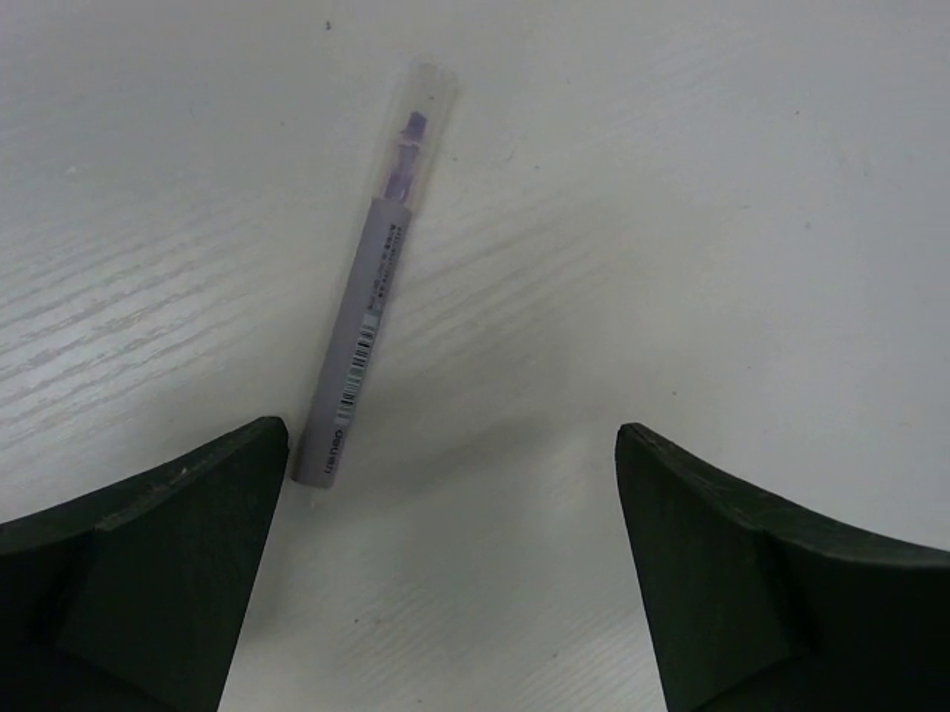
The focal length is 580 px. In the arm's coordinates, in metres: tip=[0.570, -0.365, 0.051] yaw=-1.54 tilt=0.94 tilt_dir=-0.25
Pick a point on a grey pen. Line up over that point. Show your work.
Grey pen: pixel (373, 297)
Where the gripper would land: (437, 427)
Offset right in the image ~ -0.019 m
Offset up in the image ~ 0.035 m
Image right, in the arm's axes = (cos(yaw), sin(yaw)) = (cos(-1.54), sin(-1.54)) = (0.031, -1.000)
Image up, in the arm's axes = (-sin(yaw), cos(yaw)) = (1.000, 0.031)
Move = offset right * image right + offset up * image up = -0.019 * (0.031, -1.000) + 0.035 * (1.000, 0.031) = (0.034, 0.020) m
New position = tip + move = (0.570, -0.365) + (0.034, 0.020) = (0.604, -0.345) m
Distance to move = sqrt(0.034**2 + 0.020**2) = 0.039 m
Lined up already (within 0.02 m)? 0.039 >= 0.02, so no
